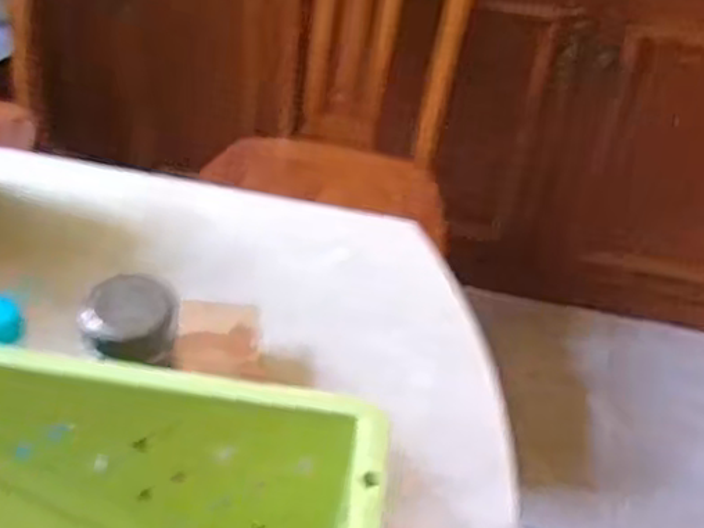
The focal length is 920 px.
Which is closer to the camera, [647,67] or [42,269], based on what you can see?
[42,269]

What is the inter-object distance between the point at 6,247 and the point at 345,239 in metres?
0.37

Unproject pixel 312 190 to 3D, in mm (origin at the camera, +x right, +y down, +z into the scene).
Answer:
(-78, -145, 1809)

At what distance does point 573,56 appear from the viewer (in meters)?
1.77

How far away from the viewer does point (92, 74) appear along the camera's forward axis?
1.82 metres

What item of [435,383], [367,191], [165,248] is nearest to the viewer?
[435,383]

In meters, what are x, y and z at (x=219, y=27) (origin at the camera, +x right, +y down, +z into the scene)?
(-0.255, -0.456, 1.759)

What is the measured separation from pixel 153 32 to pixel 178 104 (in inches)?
5.82

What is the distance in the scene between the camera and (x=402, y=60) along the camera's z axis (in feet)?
5.47

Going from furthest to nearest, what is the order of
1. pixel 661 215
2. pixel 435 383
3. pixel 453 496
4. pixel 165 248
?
pixel 661 215, pixel 165 248, pixel 435 383, pixel 453 496

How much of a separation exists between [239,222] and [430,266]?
0.22 meters

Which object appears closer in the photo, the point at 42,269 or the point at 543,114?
the point at 42,269

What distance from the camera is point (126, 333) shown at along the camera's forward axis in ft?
2.04

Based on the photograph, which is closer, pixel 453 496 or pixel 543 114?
pixel 453 496

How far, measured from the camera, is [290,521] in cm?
64.6

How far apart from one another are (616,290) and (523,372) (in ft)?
0.87

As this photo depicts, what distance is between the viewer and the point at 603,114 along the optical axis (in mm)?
1833

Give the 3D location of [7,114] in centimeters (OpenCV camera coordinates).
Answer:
(-65.6, -28.5, 173.0)

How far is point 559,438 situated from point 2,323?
64.64 inches

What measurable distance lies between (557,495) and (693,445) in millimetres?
322

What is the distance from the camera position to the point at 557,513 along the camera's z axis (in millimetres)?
2005

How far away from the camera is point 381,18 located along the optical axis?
1650mm

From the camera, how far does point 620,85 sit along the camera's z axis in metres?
1.79
